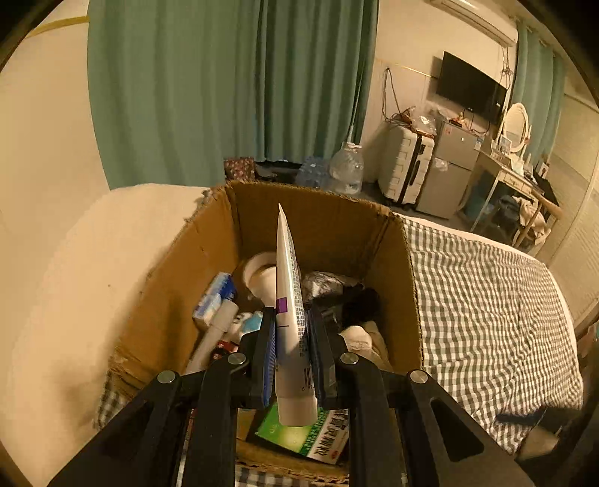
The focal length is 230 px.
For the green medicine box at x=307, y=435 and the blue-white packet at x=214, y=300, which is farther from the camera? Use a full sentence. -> Given the green medicine box at x=307, y=435 and the blue-white packet at x=214, y=300, the farther one from the lens is the blue-white packet.
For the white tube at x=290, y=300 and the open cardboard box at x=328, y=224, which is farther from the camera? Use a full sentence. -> Given the white tube at x=290, y=300 and the open cardboard box at x=328, y=224, the farther one from the lens is the open cardboard box.
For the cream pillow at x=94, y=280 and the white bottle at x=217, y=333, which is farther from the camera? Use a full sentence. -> Given the cream pillow at x=94, y=280 and the white bottle at x=217, y=333, the farther one from the lens is the cream pillow.
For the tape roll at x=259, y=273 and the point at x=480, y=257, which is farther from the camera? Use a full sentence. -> Given the tape roll at x=259, y=273 and the point at x=480, y=257, the farther one from the lens is the point at x=480, y=257.
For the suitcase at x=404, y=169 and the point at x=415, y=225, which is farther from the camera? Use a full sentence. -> Given the suitcase at x=404, y=169 and the point at x=415, y=225, the farther one from the lens is the suitcase at x=404, y=169.
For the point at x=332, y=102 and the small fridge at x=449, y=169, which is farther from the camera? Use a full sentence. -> Given the point at x=332, y=102 and the small fridge at x=449, y=169, the farther one from the lens is the point at x=332, y=102.
